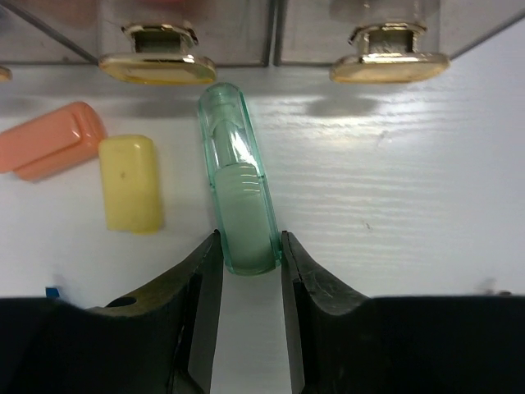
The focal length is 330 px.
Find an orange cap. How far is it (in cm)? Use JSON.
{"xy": [49, 139], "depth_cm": 14.1}
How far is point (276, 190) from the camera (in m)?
0.155
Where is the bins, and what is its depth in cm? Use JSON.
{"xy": [157, 61], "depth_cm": 10.6}
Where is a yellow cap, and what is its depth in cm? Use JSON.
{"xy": [130, 183], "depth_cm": 13.9}
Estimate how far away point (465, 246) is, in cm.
15.7
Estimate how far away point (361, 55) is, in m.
0.105
